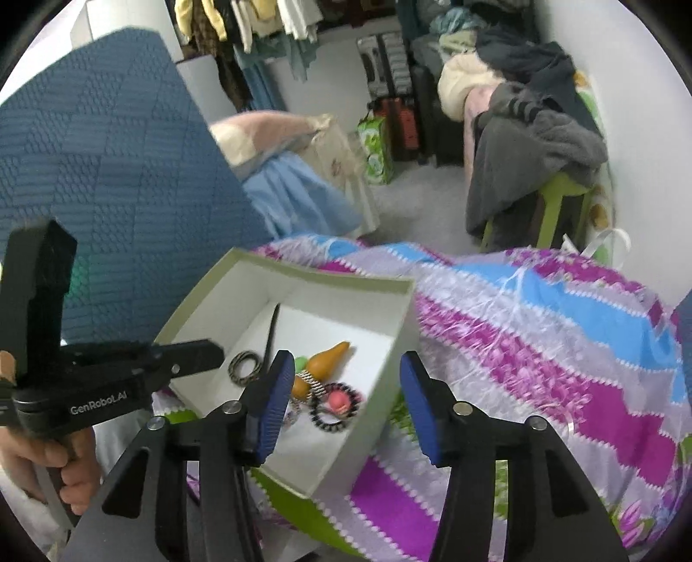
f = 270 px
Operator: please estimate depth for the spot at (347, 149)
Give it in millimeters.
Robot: approx. 700 mm
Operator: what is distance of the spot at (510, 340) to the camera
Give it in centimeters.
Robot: approx. 24.4 cm
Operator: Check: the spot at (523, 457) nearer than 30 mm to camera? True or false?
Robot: false
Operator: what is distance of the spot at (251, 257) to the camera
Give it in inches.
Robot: approx. 12.0 in
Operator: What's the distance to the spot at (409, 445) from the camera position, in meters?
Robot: approx. 0.207 m
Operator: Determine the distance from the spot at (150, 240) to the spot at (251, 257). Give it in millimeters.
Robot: approx. 139 mm
